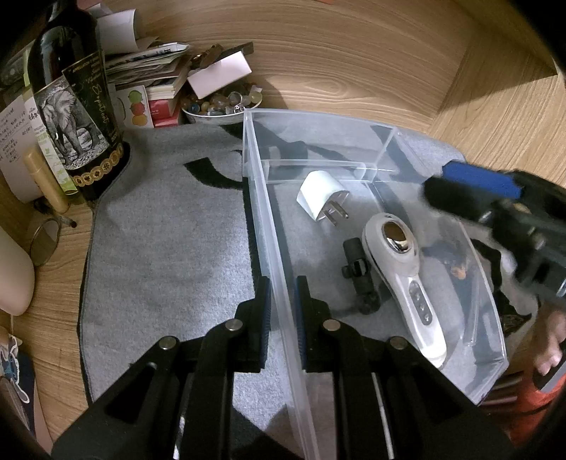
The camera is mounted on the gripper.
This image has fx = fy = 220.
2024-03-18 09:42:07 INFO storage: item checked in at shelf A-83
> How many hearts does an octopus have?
An octopus has three hearts.
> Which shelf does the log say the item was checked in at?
The item was checked in at shelf A-83.
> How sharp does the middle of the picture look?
Fairly sharp and clear.
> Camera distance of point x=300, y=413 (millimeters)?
70 millimeters.
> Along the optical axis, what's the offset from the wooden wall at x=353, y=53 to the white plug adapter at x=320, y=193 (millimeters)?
-77 millimeters.
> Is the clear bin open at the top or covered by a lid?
The clear bin is open at the top, with no lid on it.
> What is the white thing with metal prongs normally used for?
It is normally plugged into a wall outlet to supply power to a device.
